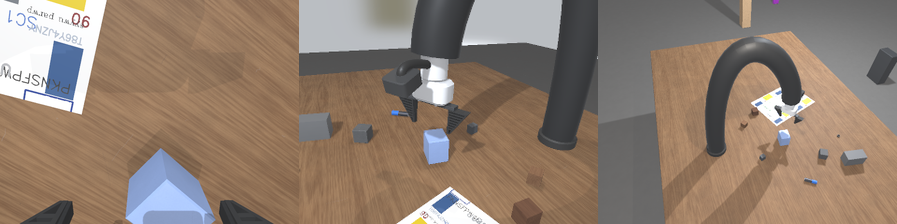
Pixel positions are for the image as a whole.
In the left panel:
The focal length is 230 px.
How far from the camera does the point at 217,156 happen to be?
0.214 m

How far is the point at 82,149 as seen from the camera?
0.682 feet

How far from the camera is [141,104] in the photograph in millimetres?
199

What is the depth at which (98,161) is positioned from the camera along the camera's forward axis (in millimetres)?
212

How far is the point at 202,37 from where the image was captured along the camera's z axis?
0.187 meters

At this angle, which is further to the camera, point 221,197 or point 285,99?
point 221,197

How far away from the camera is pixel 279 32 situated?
18.7cm

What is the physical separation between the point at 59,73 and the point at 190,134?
124mm

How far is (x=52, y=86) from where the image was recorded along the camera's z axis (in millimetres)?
193

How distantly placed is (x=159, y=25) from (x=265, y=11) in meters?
0.085

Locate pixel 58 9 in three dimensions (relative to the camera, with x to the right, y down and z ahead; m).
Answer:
(-0.070, -0.079, 0.178)

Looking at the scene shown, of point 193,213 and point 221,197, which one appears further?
point 221,197

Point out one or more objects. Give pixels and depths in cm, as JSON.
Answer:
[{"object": "block", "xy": [166, 195], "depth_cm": 16.0}]

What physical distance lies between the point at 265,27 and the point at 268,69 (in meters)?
0.034

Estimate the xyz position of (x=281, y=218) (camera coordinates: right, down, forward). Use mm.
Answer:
(134, 108, 234)

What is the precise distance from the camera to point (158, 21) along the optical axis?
18.2 cm

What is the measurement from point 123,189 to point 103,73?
11.0cm

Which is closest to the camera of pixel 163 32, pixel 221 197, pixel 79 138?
pixel 163 32
